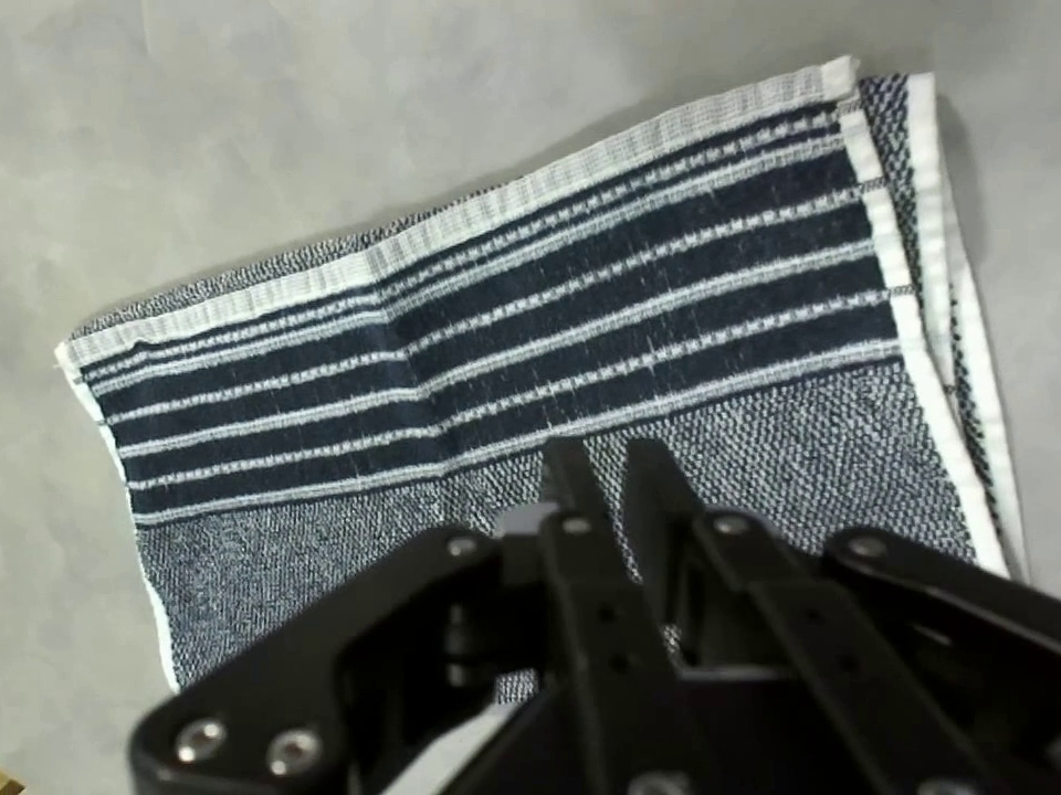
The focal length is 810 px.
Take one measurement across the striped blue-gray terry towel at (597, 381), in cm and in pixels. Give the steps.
Physical size: about 43.0 cm
Opposite edges: (124, 479), (977, 304)
Size in the image = sqrt((977 - 124)^2 + (479 - 304)^2) = 871 px
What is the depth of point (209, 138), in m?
0.40
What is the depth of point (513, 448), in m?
0.38
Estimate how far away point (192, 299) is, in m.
0.42
